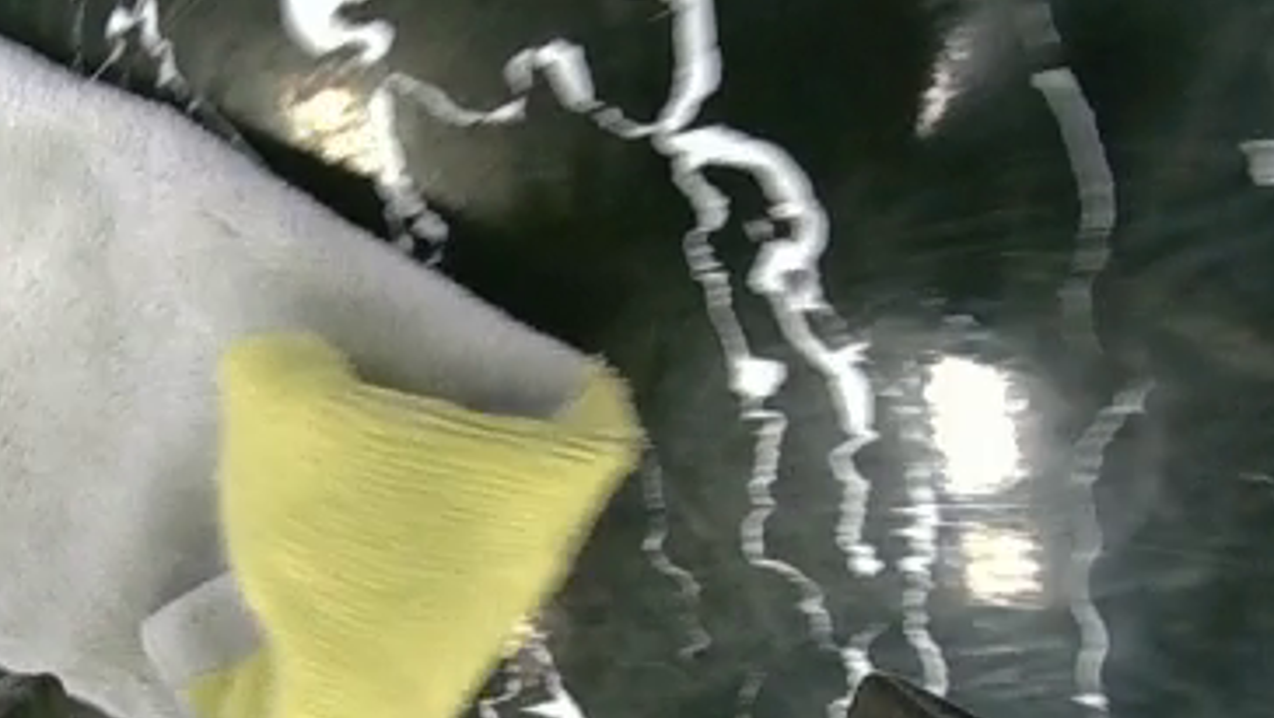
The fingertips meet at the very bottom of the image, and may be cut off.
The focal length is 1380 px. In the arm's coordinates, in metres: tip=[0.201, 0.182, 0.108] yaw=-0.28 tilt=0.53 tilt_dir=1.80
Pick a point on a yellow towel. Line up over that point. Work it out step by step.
Yellow towel: pixel (397, 523)
Going straight down, the gripper lands at: (555, 531)
Offset right in the picture ≈ -0.022 m
Offset up in the picture ≈ 0.001 m
Picture right, in the arm's axes = (cos(yaw), sin(yaw)) = (cos(-0.28), sin(-0.28)) = (0.961, -0.276)
Picture up, in the arm's axes = (-sin(yaw), cos(yaw)) = (0.276, 0.961)
Move = offset right × picture right + offset up × picture up = -0.022 × (0.961, -0.276) + 0.001 × (0.276, 0.961) = (-0.021, 0.007) m
New position = tip + move = (0.201, 0.182) + (-0.021, 0.007) = (0.180, 0.189) m
Distance to move = √((-0.021)² + 0.007²) = 0.022 m
Already lined up (within 0.02 m)? 0.022 ≥ 0.02, so no
